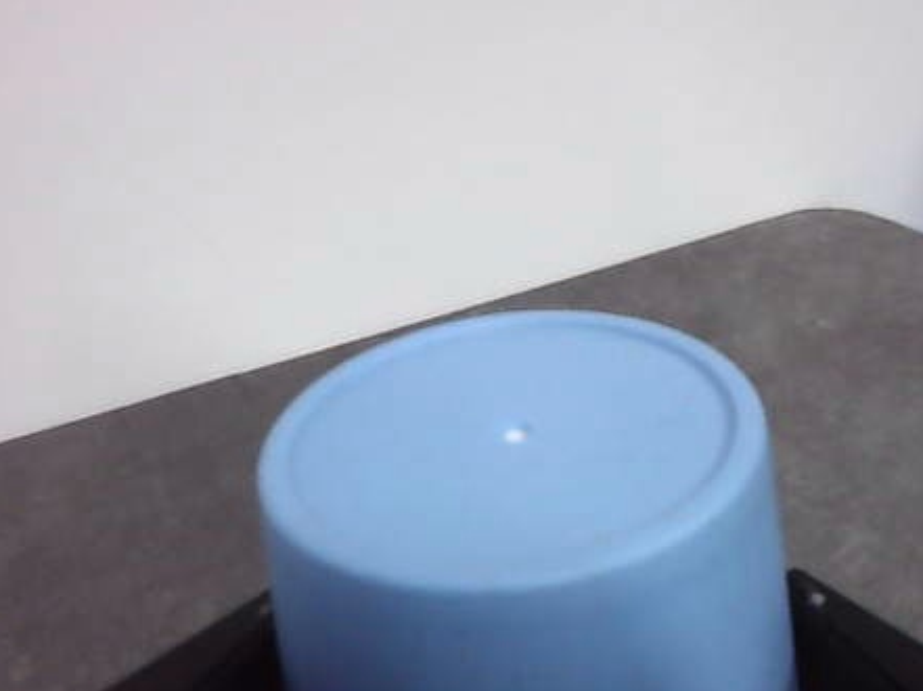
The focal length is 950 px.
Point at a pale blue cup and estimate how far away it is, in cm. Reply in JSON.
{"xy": [520, 518], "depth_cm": 9.0}
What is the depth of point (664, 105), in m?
0.716
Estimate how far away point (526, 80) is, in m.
0.651
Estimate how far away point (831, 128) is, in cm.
81.2
